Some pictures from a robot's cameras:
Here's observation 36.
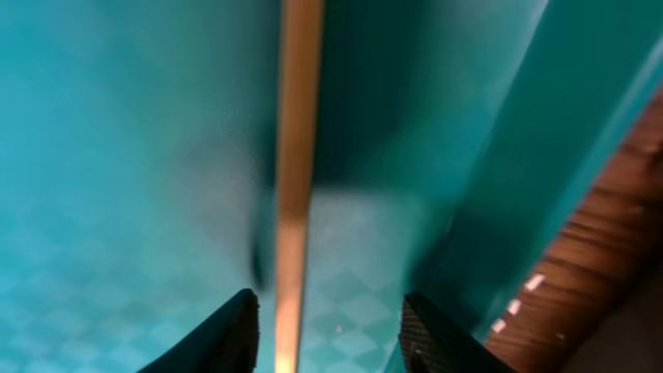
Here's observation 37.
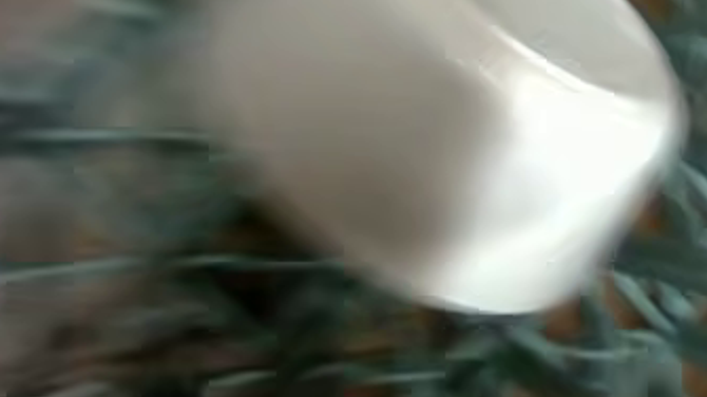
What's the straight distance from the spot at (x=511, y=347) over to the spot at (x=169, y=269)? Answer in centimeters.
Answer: ~11.7 cm
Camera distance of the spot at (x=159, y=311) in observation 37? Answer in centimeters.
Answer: ~21.7 cm
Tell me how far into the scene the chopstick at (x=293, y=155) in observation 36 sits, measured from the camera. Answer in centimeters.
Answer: ~7.7 cm
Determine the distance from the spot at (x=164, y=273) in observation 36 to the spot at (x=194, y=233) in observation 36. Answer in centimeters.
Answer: ~2.0 cm
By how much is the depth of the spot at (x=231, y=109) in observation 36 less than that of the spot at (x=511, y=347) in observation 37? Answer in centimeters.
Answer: 16.8 cm
